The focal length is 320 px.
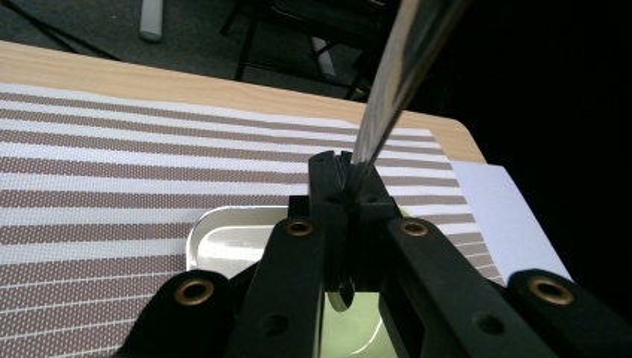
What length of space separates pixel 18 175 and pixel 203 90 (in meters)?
0.166

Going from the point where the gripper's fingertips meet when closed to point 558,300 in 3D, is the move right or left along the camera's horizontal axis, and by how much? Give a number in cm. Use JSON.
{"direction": "right", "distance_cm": 3.9}

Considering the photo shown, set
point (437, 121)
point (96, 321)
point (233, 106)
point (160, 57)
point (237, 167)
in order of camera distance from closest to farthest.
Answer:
point (96, 321), point (237, 167), point (233, 106), point (437, 121), point (160, 57)

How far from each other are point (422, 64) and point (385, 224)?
0.131 ft

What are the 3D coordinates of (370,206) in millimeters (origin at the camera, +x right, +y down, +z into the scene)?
(14, 7, 84)

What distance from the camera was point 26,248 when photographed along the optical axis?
0.585 ft

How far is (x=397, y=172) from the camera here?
1.153 feet

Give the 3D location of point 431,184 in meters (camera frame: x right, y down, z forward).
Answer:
(0.131, 0.006, 0.367)

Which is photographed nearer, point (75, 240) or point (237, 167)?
point (75, 240)

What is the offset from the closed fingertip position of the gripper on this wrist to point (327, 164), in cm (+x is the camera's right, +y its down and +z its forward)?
(-0.1, 0.0, 0.6)

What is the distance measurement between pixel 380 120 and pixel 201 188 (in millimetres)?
198

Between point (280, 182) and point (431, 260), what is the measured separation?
21.9 cm

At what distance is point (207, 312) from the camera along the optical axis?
0.055 metres

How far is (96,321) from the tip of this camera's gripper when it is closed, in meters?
0.164

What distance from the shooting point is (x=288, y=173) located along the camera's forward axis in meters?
0.286

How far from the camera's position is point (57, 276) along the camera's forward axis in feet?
0.582

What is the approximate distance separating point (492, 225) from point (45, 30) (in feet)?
4.250

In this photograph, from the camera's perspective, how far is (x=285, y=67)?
1372 millimetres

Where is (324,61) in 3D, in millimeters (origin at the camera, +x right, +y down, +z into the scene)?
(37, -544, 1501)

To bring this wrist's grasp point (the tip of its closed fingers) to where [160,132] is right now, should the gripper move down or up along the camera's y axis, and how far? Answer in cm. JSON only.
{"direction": "up", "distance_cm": 3.3}

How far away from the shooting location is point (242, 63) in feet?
3.430

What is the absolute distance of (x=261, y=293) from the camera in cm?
5.7

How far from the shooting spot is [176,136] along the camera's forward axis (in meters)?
0.258

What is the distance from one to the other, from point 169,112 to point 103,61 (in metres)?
0.081

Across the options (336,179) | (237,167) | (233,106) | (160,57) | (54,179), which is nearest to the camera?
(336,179)

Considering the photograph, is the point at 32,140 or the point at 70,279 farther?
the point at 32,140

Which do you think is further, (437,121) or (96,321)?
(437,121)
